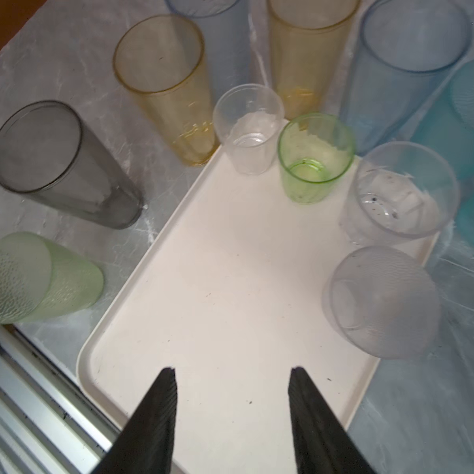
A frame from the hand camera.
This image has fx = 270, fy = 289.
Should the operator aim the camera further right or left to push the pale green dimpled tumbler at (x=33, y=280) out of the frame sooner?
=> right
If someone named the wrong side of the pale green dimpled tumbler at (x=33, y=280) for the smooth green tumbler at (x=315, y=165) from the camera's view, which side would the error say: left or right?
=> left
